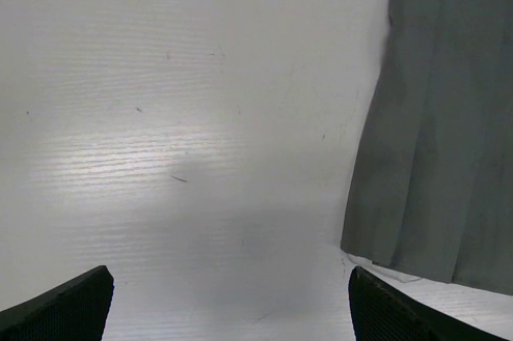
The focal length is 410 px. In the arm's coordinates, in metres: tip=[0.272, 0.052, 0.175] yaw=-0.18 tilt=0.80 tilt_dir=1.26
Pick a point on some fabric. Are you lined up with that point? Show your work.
Fabric: pixel (462, 197)
Going straight down, the gripper lands at: (208, 229)
Gap right in the picture ~ 0.202 m
Gap up in the picture ~ 0.026 m
Picture right, in the arm's axes = (cos(yaw), sin(yaw)) = (cos(-0.18), sin(-0.18)) = (0.984, -0.179)
Picture up, in the arm's axes = (-sin(yaw), cos(yaw)) = (0.179, 0.984)
Move = gap right * picture right + gap up * picture up = 0.202 * (0.984, -0.179) + 0.026 * (0.179, 0.984) = (0.203, -0.011) m
Goal = tip + move = (0.272, 0.052) + (0.203, -0.011) = (0.475, 0.041) m
Length of the move = sqrt(0.203**2 + (-0.011)**2) = 0.203 m
Lined up (within 0.02 m)? 0.203 >= 0.02, so no
